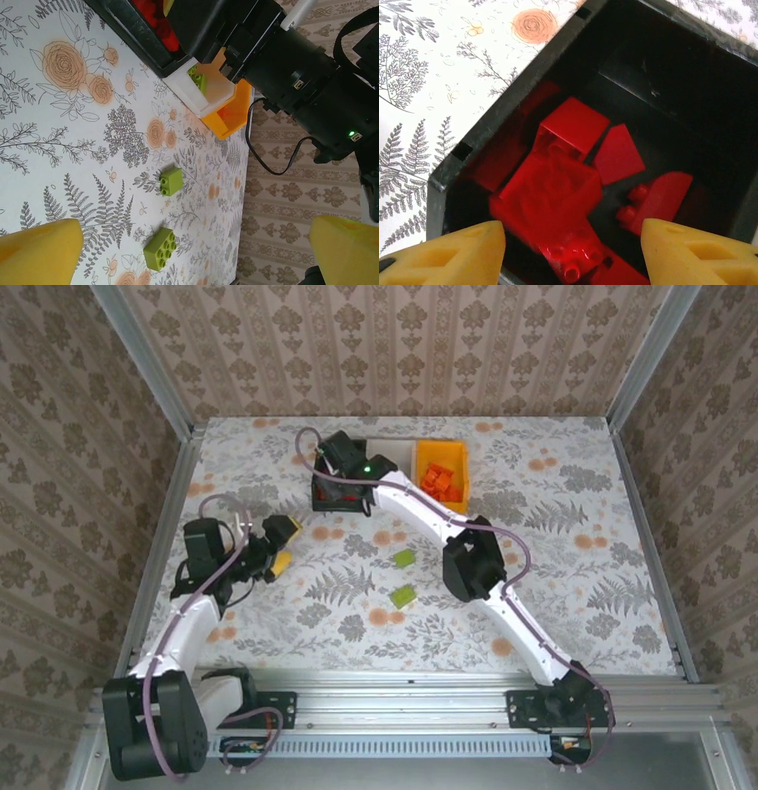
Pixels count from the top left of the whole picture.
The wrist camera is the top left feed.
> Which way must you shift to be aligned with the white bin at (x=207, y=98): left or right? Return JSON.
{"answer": "right"}
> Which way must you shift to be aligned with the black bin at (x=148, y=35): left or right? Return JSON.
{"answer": "left"}
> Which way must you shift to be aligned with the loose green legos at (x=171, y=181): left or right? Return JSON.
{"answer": "left"}
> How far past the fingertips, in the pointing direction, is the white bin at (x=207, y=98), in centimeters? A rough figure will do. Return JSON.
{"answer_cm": 30}
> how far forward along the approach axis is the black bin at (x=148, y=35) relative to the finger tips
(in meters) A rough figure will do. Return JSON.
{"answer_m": 0.18}
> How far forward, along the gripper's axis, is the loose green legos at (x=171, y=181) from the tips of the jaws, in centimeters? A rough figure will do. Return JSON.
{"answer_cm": 21}
